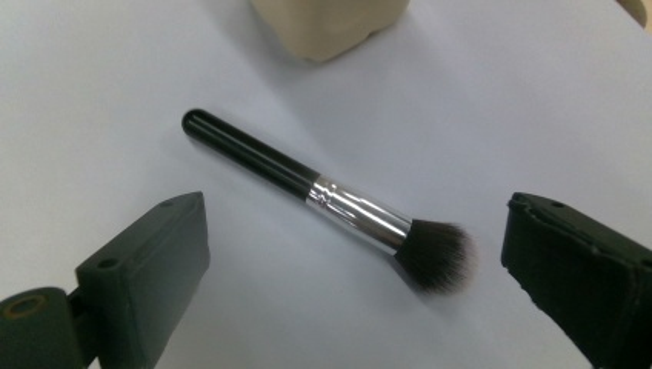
Q: Could you check which is nearer to the camera, the spot at pixel x=569, y=285 or the spot at pixel x=494, y=306?
A: the spot at pixel x=569, y=285
Q: How far back from the lens is the spot at pixel x=120, y=111?
A: approx. 186 millimetres
Q: What's the z-distance of the spot at pixel x=551, y=354 from the camera?
A: approx. 165 millimetres
Q: How far does the spot at pixel x=472, y=200 sit from the makeup brush located at x=334, y=205?
A: approx. 76 millimetres
Q: Give the depth of the makeup brush located at x=334, y=205 relative to the camera.
A: approx. 163 millimetres
Q: What's the length of the vector from the spot at pixel x=551, y=354 to the spot at pixel x=308, y=134?
A: approx. 167 millimetres
Q: The spot at pixel x=472, y=200 is how far from the camera?
A: approx. 179 millimetres
Q: Guess how far the spot at pixel x=308, y=134 is from the lens.
A: approx. 185 millimetres
